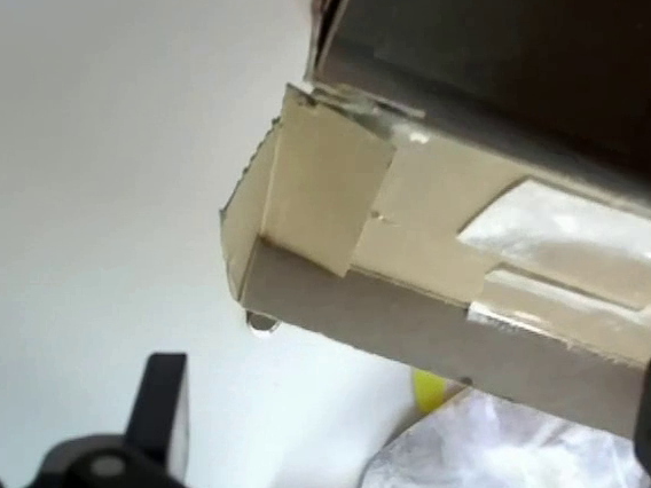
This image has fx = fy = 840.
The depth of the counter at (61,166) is 45 cm.
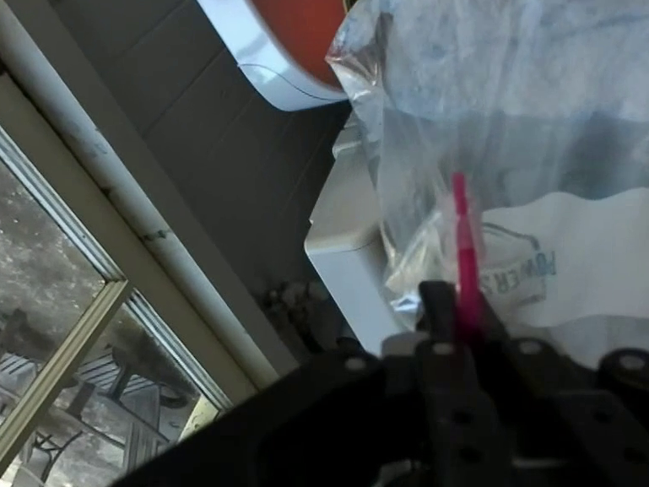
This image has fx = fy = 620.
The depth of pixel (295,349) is 89 cm.
